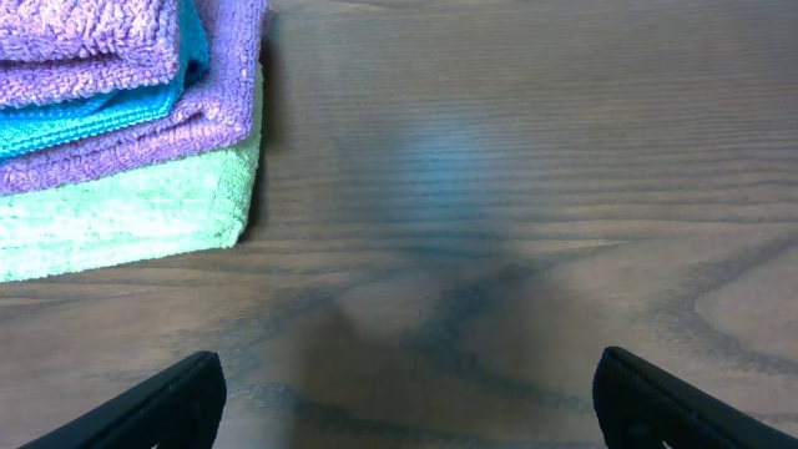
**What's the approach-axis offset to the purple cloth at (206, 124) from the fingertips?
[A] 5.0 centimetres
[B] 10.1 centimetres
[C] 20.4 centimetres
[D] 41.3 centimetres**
B

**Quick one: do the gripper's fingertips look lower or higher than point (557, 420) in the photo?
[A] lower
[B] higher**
B

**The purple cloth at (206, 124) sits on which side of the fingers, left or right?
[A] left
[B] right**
A

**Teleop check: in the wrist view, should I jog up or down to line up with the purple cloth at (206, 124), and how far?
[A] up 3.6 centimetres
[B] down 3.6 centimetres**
A

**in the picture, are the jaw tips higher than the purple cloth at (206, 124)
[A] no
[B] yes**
A

